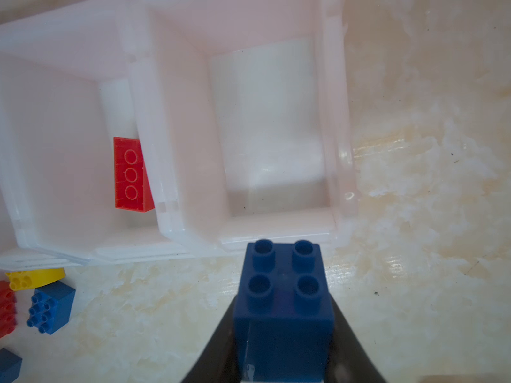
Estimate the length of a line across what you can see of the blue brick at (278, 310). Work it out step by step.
Physical size ~ 3.1 cm
Edge pixels: (234, 309), (332, 312)
Apparent size = sqrt((332 - 234)**2 + (312 - 309)**2) = 98 px
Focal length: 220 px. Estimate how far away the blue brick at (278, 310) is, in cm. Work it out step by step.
Distance = focal length * physical size / apparent size = 220 * 3.1 / 98 = 7.0 cm
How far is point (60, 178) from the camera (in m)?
0.179
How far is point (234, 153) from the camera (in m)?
0.209
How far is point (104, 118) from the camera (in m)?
0.222
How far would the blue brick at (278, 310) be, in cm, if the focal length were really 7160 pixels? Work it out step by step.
Distance = focal length * physical size / apparent size = 7160 * 3.1 / 98 = 226.5 cm
